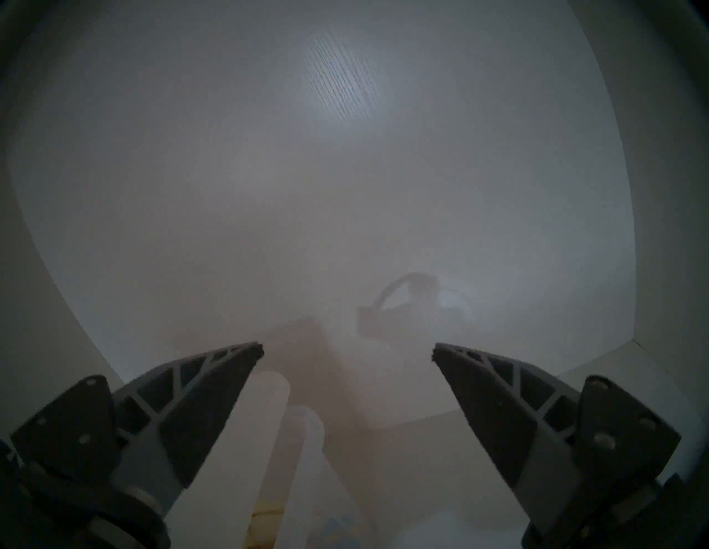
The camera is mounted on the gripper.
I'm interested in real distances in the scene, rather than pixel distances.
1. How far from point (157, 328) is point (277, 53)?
45.9cm
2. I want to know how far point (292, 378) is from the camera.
44.5cm
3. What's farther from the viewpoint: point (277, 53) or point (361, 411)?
point (361, 411)
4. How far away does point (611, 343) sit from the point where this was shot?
37.2cm
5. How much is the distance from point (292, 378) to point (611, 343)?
54.3cm
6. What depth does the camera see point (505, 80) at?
26.2cm
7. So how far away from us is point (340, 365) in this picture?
42.6cm
